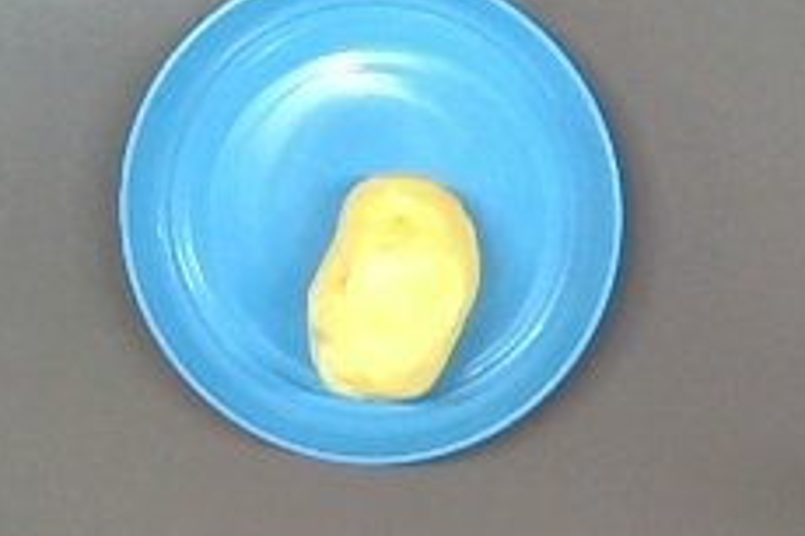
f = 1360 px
For the sentence 'the plate @ (208, 138) is ___ than the potato @ (397, 285)', which word would give a correct statement, smaller or bigger?
bigger

If a camera's view just spans the potato @ (397, 285), would the plate @ (208, 138) at that same distance fit inside it too?
no

